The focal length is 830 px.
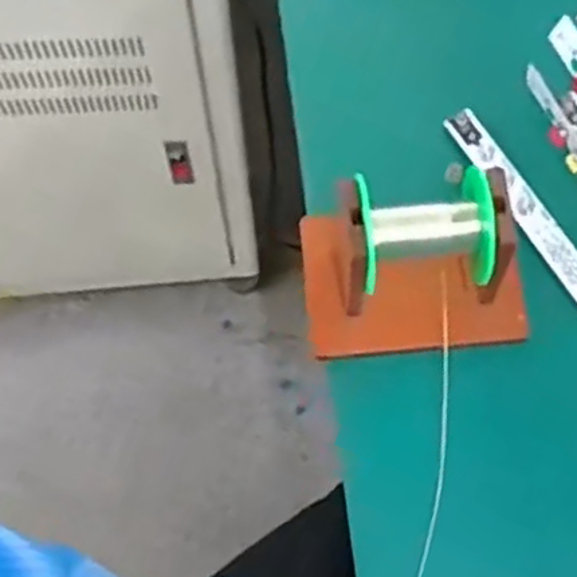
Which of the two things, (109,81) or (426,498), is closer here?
(426,498)

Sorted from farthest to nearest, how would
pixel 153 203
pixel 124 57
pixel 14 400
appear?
pixel 14 400 → pixel 153 203 → pixel 124 57

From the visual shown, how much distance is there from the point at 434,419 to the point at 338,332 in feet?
0.285

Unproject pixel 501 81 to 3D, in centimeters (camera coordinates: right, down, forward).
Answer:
(17.0, -16.3, 66.6)

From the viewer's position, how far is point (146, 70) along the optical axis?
89.9cm

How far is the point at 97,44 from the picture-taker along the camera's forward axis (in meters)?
0.866

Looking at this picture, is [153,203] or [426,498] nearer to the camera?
[426,498]

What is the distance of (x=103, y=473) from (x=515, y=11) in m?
0.922

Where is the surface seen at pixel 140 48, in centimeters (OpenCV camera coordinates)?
(-13.9, -22.8, 87.0)

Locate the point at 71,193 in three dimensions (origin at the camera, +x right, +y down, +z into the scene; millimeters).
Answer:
(-257, -109, 1074)

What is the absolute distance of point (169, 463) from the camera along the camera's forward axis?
4.275 feet

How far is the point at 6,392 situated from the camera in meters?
1.277

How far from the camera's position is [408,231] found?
47.6cm

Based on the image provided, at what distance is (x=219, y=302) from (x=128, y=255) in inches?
7.55

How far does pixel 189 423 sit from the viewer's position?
4.312 feet

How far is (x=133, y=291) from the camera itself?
1.309 m

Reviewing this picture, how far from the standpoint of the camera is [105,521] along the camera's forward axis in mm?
1283

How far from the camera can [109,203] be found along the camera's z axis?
1.098 meters

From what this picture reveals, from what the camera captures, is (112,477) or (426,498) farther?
(112,477)

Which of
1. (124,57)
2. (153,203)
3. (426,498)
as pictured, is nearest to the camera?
(426,498)

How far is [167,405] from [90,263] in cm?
25.8

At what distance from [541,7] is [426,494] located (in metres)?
0.416

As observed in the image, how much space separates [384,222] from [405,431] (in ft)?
0.409
